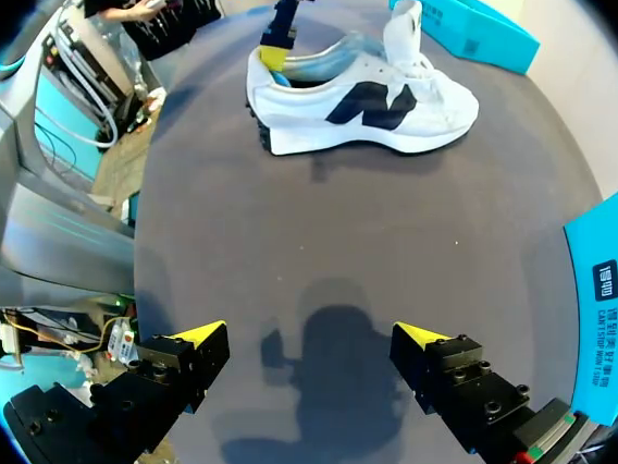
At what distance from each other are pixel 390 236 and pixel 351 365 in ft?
0.43

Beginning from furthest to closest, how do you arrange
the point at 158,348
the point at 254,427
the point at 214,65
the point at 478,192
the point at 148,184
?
1. the point at 214,65
2. the point at 148,184
3. the point at 478,192
4. the point at 254,427
5. the point at 158,348

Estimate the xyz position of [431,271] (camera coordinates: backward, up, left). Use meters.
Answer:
(-0.206, -0.039, -0.124)

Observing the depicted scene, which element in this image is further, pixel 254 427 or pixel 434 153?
pixel 434 153

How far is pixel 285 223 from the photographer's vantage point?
0.24m

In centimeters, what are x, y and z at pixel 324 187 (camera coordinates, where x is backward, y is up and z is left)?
(-24.7, 4.8, -1.7)

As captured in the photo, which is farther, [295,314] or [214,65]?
[214,65]

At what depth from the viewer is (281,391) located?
0.615ft

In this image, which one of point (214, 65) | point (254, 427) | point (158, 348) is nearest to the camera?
point (158, 348)

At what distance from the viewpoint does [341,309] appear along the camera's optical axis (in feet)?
0.68

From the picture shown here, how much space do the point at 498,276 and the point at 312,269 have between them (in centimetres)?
21.5

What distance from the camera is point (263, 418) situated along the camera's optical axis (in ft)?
0.58

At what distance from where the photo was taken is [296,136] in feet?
0.81

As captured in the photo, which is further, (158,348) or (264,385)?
(264,385)

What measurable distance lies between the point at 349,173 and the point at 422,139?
10.1 cm

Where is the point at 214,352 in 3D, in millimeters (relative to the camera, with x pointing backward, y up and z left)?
(-89, -55, 44)

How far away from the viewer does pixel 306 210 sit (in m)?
0.24

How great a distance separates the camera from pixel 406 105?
202mm

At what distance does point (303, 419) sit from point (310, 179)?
0.26 metres

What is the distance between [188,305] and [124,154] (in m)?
2.13

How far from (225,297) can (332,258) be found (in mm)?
119

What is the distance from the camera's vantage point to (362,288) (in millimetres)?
210

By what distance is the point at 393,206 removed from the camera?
23.1cm
